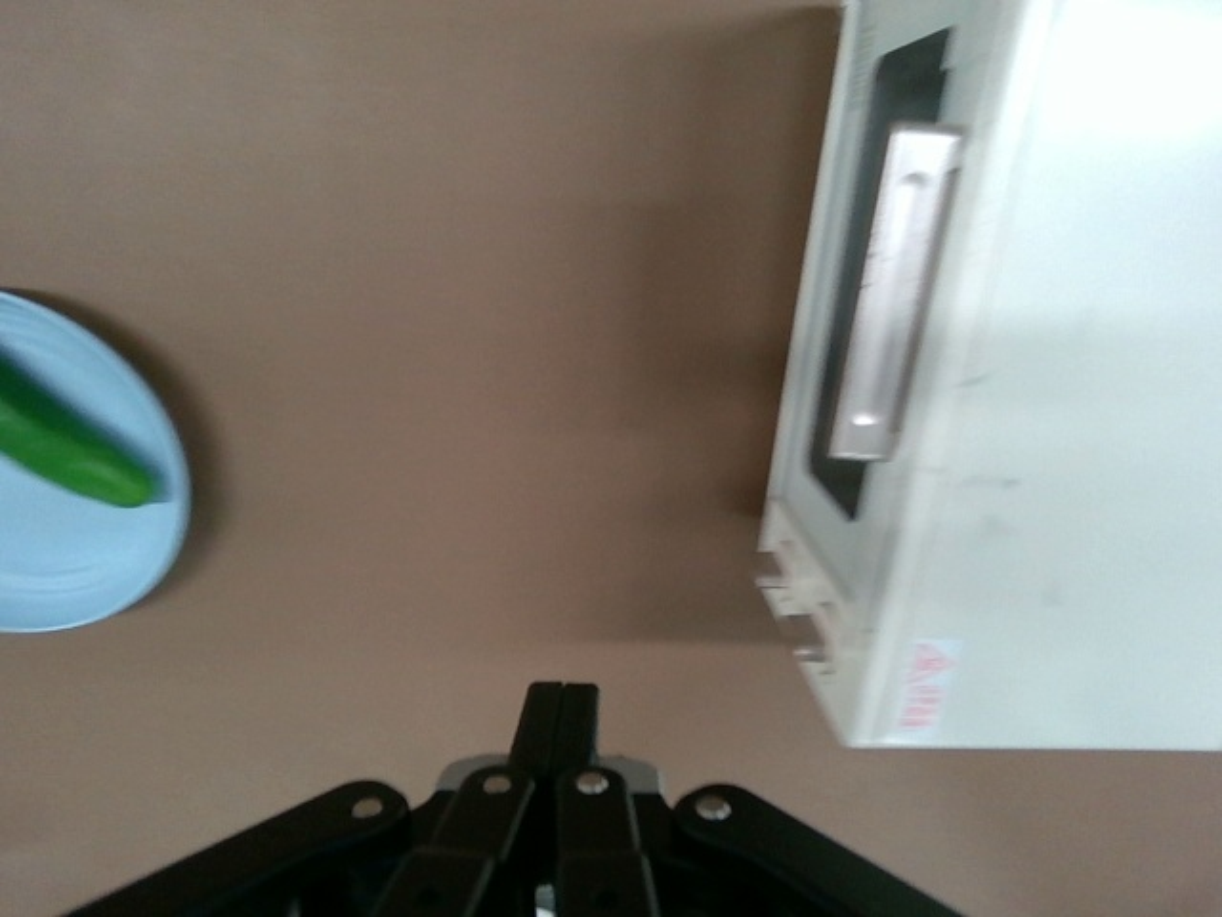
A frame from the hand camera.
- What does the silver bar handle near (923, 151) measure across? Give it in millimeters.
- about 26 mm
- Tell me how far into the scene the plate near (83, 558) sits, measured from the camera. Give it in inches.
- about 18.3 in
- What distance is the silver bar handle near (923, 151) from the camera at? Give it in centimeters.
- about 26.9 cm
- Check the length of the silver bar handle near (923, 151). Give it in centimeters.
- about 13.2 cm
